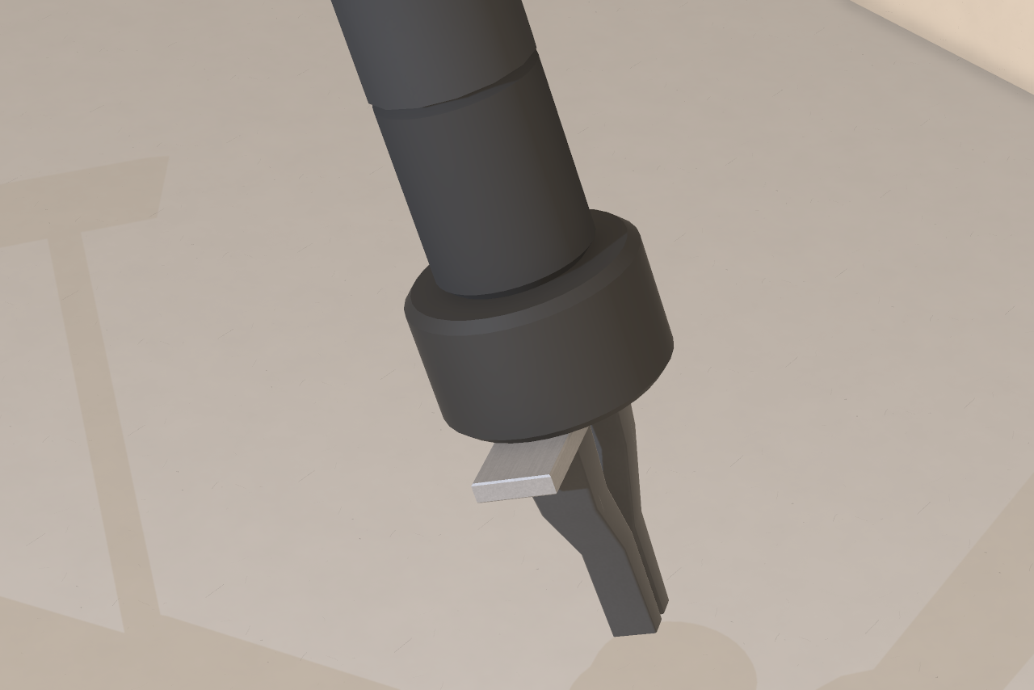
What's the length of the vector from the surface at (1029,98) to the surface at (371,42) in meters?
3.26m
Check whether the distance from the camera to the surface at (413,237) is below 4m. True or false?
True
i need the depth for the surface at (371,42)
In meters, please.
0.59m
